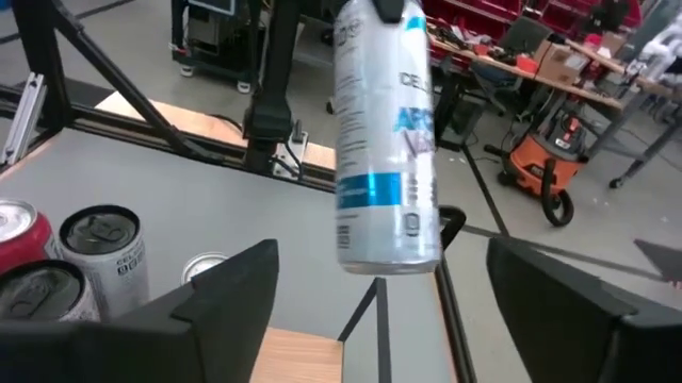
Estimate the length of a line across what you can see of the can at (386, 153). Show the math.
Physical size ≈ 15.0 cm
Edges: (382, 21), (390, 273)
Size in the image = √((390 − 382)² + (273 − 21)²) = 252 px
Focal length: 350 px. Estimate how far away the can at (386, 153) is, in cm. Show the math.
Depth = focal length × physical size ÷ size in the image = 350 × 15.0 ÷ 252 = 20.8 cm
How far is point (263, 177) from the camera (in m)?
0.676
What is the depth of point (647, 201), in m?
3.489
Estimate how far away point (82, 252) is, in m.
0.257
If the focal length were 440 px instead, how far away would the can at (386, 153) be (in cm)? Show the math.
Depth = focal length × physical size ÷ size in the image = 440 × 15.0 ÷ 252 = 26.2 cm
